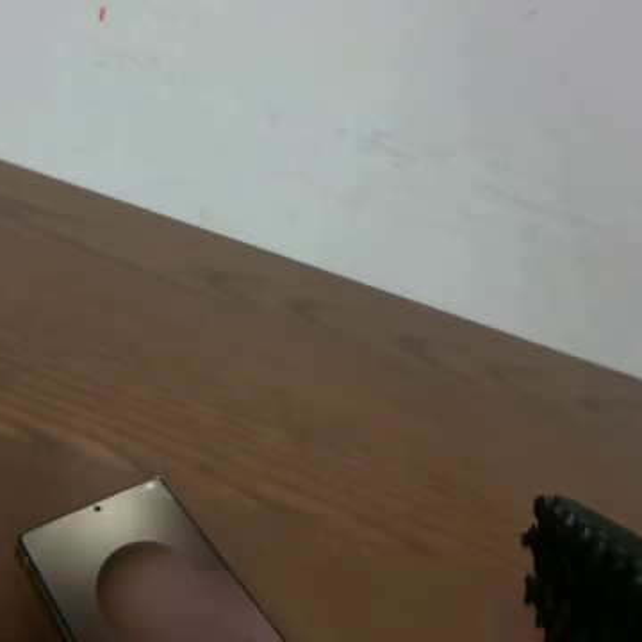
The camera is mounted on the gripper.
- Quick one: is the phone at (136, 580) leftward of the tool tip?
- Yes
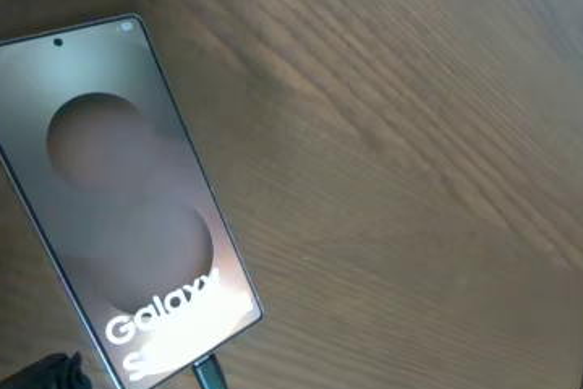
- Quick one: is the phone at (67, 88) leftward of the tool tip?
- Yes
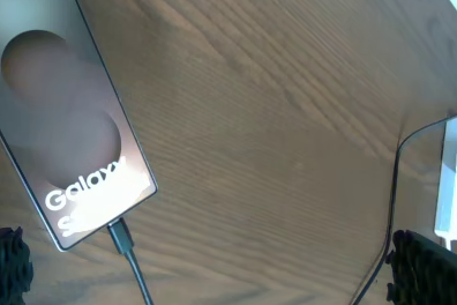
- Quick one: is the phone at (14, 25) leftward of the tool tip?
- Yes
